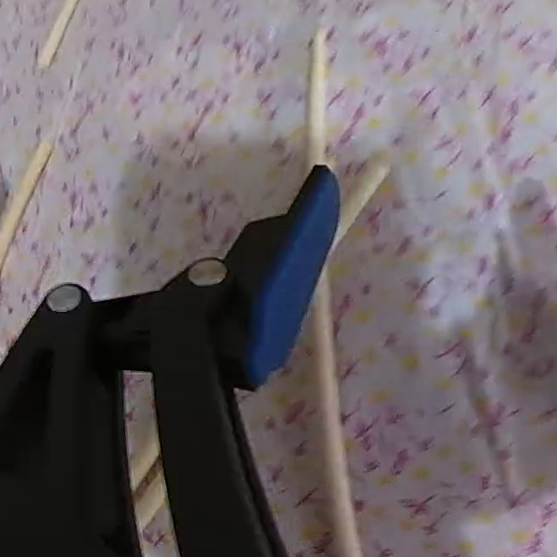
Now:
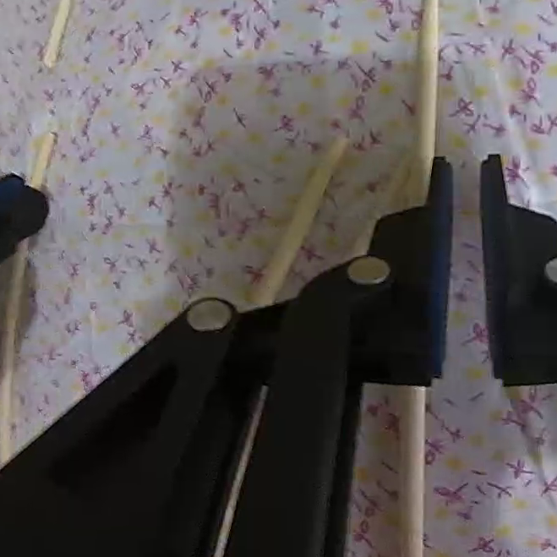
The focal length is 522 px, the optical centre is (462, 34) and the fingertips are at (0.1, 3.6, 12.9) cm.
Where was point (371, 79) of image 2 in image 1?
[361, 112]
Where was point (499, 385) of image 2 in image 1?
[469, 398]
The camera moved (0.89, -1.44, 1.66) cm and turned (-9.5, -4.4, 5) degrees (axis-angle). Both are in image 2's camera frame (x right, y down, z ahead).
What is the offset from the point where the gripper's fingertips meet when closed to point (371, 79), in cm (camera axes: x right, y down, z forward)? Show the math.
Match in image 1: (361, 112)
Lens distortion: small
Without the rotation = (361, 112) rotated by (9.5, 4.4, -5) degrees = (406, 31)
Shift in y = 31 - 79 = -48 px
Pixels from centre = 31 - 34 = -3 px
Depth = (focal length * move down - pixels from centre * move ahead) / shift = (522 * (-1.44) - (-3) * 1.66) / (-48) = (-751.68 - (-4.98)) / (-48) = -746.7 / (-48) = 15.6 cm
Right of the camera = (x - centre x) * depth / focal length = (371 - 462) * 15.6 / 522 = -2.7 cm
Down from the camera = (y - centre y) * depth / focal length = (79 - 34) * 15.6 / 522 = 1.3 cm
From the fingertips = (right, down, depth) - fingertips = (-2.7, 1.3, 15.6) - (0.1, 3.6, 12.9) = (-2.8, -2.3, 2.7) cm
Would the fingertips close on that exact spot? no
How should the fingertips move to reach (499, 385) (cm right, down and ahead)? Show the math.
Match in image 1: (469, 398)
Lens distortion: large, but it has little effect on this depth
Without the rotation = (469, 398) rotated by (9.5, 4.4, -5) degrees = (532, 280)
Shift in y = 280 - 385 = -105 px
Pixels from centre = 280 - 34 = 246 px
Depth = (focal length * move down - pixels from centre * move ahead) / shift = (522 * (-1.44) - 246 * 1.66) / (-105) = (-751.68 - 408.36) / (-105) = -1160.04 / (-105) = 11.0 cm
Right of the camera: about 0.9 cm
Down from the camera: about 8.9 cm
From the fingertips = (right, down, depth) - fingertips = (0.9, 8.9, 11.0) - (0.1, 3.6, 12.9) = (0.8, 5.3, -1.9) cm
Would the fingertips close on that exact spot? no
